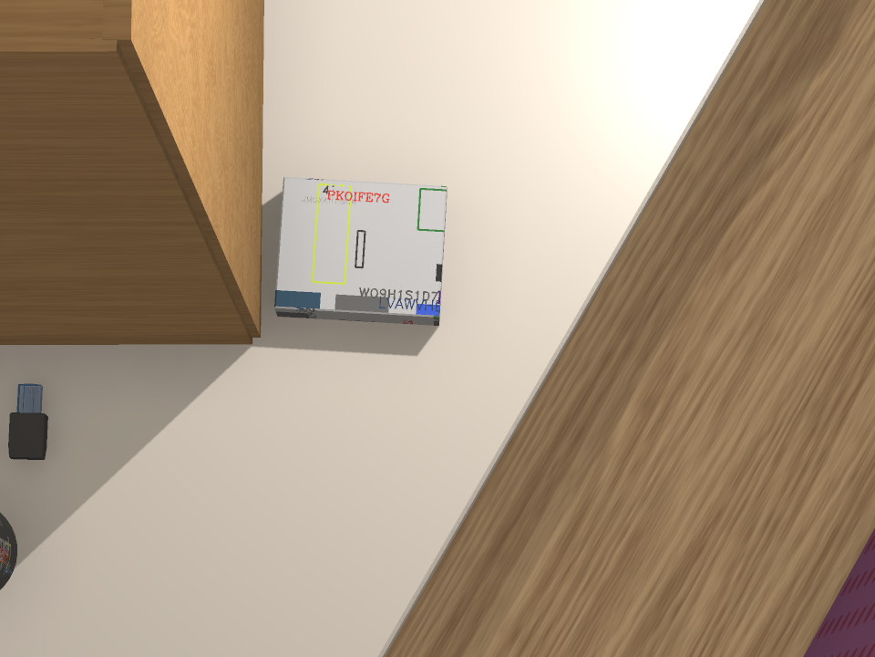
estimated 3D distance, the box located at (x=361, y=251) to the plug located at (x=28, y=425) (meters):
0.19
estimated 3D distance, the spot at (x=238, y=39) to the spot at (x=137, y=297) (meters):
0.13
estimated 3D distance, the spot at (x=300, y=300) to the spot at (x=207, y=135) (meters):
0.29
estimated 3D distance, the spot at (x=697, y=166) to the spot at (x=203, y=42) (meters):
1.14
depth at the plug located at (x=28, y=425) (meters):
1.33
the spot at (x=697, y=166) observed depth (meters):
2.13
